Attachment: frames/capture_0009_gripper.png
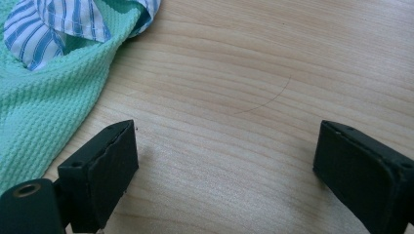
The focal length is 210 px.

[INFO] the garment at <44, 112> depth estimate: 4.1 inches
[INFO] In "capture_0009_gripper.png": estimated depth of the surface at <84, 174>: 2.2 inches
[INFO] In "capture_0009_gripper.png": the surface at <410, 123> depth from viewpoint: 4.3 inches
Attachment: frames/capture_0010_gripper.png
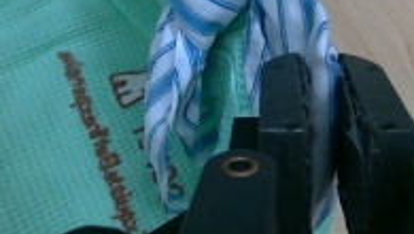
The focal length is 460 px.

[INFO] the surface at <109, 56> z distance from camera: 7.9 inches
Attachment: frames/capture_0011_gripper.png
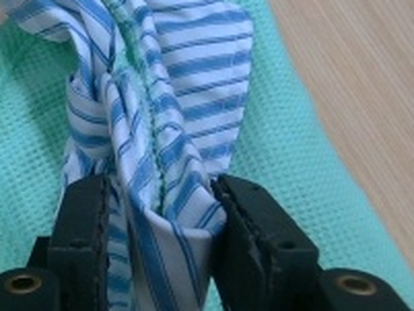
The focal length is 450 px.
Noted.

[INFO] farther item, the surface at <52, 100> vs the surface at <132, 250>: the surface at <52, 100>
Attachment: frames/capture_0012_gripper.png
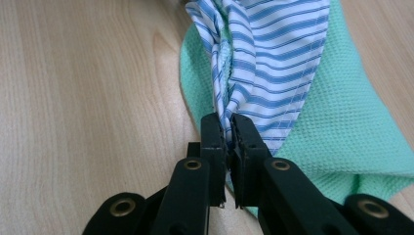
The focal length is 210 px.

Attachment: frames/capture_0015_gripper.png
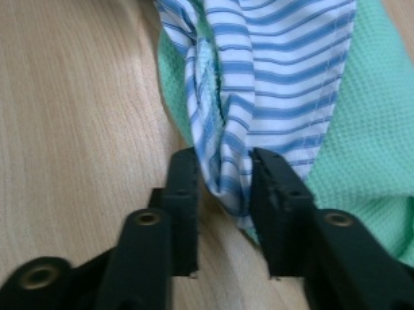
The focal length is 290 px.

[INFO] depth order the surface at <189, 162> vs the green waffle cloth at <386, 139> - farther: the green waffle cloth at <386, 139>
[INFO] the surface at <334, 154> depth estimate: 4.5 inches
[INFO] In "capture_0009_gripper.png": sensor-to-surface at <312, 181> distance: 3.7 inches
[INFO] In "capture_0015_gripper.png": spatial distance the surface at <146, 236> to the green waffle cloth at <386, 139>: 4.5 inches
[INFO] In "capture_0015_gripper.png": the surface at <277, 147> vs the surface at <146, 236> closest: the surface at <146, 236>
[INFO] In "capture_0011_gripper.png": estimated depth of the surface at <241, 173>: 5.9 inches
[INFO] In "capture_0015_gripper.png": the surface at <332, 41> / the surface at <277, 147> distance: 1.8 inches
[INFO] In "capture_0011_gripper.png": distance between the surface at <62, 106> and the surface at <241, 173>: 2.5 inches
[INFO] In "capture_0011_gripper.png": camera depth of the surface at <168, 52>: 5.7 inches
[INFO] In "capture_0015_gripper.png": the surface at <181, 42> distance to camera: 4.3 inches
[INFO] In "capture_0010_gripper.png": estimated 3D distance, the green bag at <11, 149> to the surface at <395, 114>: 5.9 inches
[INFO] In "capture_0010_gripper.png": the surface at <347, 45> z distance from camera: 8.9 inches
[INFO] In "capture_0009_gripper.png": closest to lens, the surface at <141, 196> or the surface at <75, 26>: the surface at <141, 196>
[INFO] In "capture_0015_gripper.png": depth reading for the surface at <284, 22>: 4.9 inches
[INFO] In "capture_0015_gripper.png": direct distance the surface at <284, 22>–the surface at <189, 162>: 3.1 inches
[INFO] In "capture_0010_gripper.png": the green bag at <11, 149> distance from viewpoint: 7.2 inches
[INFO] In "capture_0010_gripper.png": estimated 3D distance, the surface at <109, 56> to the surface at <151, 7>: 1.2 inches
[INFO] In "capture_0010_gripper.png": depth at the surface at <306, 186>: 3.0 inches
